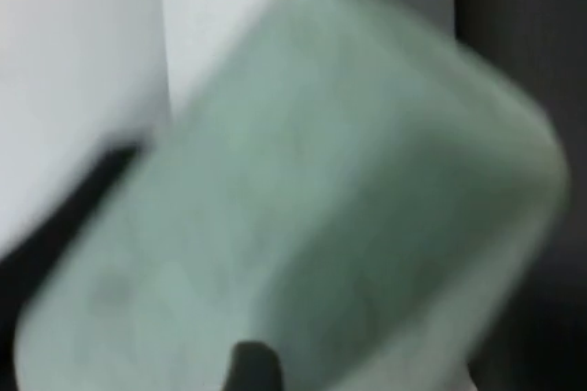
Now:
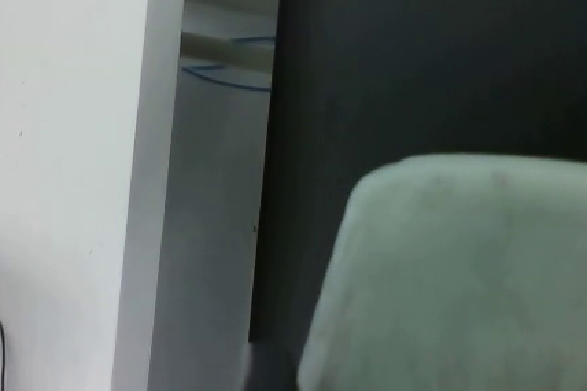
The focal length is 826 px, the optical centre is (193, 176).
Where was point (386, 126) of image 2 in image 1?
out of view
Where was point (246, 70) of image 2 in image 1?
out of view
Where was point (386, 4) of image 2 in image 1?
out of view
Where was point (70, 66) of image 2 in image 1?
out of view
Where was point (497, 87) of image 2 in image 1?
out of view
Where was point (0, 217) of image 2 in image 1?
[204, 79]
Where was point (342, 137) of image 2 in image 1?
out of view
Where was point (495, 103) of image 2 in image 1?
out of view
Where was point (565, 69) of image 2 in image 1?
out of view
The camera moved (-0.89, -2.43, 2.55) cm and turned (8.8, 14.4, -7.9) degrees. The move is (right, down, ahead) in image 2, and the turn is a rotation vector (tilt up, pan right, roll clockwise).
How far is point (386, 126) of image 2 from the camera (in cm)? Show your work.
Same point in image 1: out of view, so can't triangulate
Depth: about 49.6 cm
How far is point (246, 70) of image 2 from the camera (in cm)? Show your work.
Same point in image 1: out of view, so can't triangulate
Depth: about 82.1 cm
